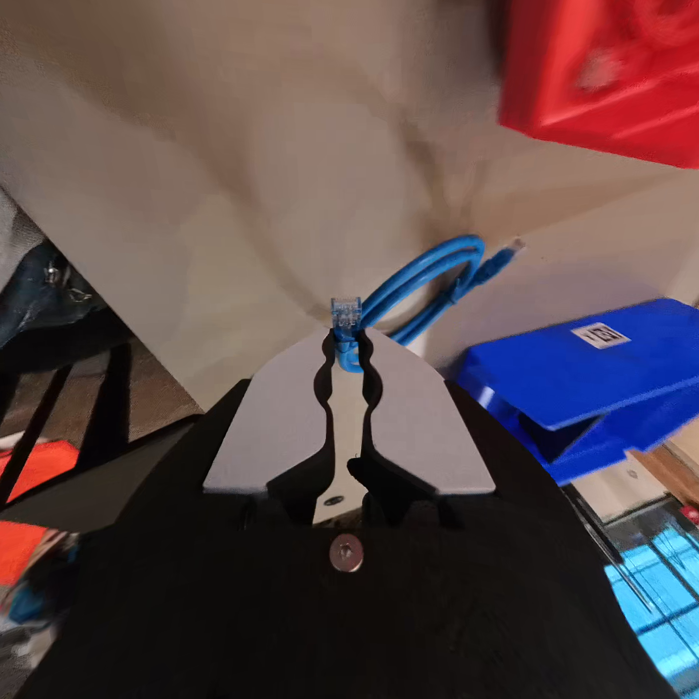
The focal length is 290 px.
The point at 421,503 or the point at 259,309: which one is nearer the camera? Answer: The point at 421,503.
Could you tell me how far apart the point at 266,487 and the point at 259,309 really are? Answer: Roughly 14.9 centimeters.
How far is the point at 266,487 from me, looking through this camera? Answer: Roughly 6.4 centimeters.
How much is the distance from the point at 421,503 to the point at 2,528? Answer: Roughly 151.5 centimeters.
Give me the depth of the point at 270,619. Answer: Roughly 4.3 centimeters.
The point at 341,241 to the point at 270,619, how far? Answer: Roughly 17.3 centimeters.
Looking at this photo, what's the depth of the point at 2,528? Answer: Roughly 93.1 centimeters.
